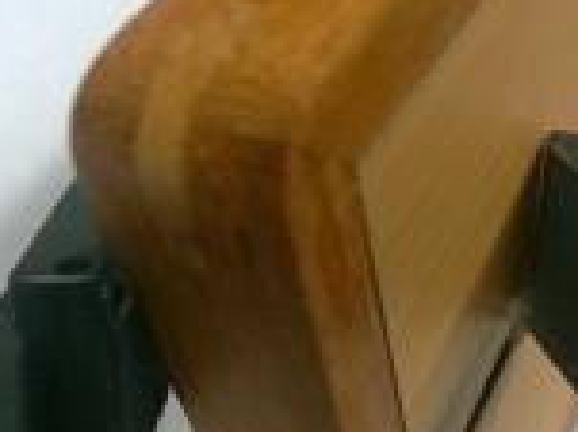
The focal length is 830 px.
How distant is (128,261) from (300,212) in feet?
0.072

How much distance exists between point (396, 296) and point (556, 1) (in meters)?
0.045

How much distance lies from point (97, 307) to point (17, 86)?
0.422ft

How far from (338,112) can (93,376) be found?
0.036m

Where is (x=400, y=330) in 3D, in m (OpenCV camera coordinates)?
(0.010, 0.010, 0.074)

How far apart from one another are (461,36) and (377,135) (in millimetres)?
16

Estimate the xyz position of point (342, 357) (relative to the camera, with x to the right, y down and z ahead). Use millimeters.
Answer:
(5, 12, 71)

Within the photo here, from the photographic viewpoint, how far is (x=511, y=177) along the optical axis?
0.307 ft

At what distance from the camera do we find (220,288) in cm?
7.3

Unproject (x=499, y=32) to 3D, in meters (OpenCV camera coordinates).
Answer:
(0.021, -0.018, 0.082)

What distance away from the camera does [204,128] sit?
6.4 centimetres

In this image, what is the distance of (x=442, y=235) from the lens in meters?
0.079

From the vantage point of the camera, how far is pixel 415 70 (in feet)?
0.224

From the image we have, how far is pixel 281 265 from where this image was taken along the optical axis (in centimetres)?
6.7

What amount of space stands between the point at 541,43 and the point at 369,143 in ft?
0.130

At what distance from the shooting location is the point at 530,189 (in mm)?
100

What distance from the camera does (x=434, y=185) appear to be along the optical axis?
2.94 inches

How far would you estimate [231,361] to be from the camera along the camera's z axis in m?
0.078
